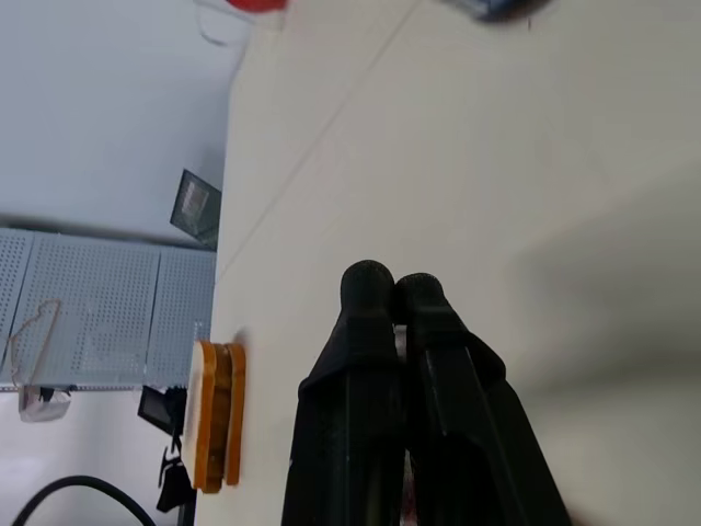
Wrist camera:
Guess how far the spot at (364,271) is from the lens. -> About 9.7 cm from the camera.
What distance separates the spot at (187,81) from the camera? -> Roughly 82.2 cm.
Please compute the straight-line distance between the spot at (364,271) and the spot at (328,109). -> Just about 25.0 cm.
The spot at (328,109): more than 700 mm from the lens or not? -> Nope
